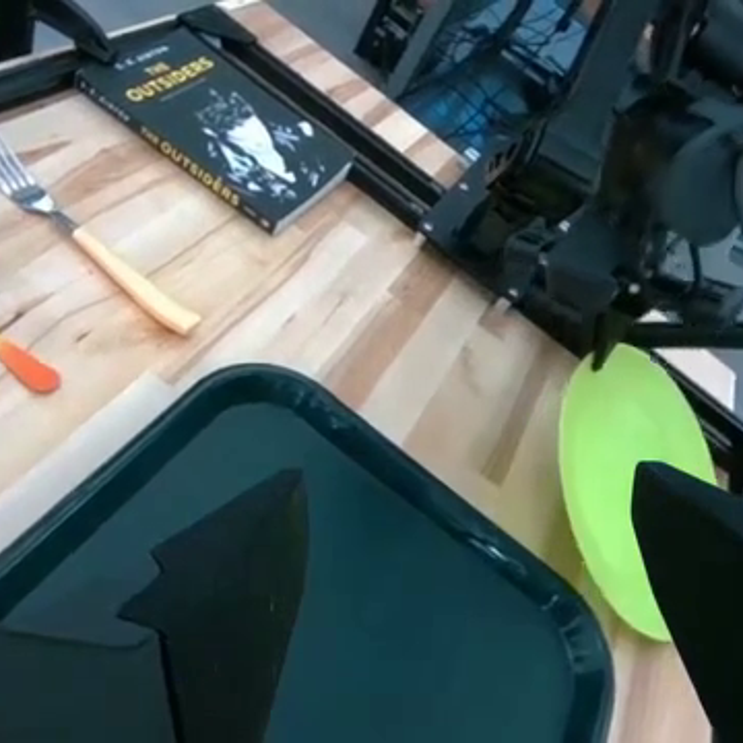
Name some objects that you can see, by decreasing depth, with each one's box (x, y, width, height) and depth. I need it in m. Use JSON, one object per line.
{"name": "black book", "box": [76, 29, 277, 204], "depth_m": 0.604}
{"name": "lime green plate", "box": [559, 345, 157, 297], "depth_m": 0.603}

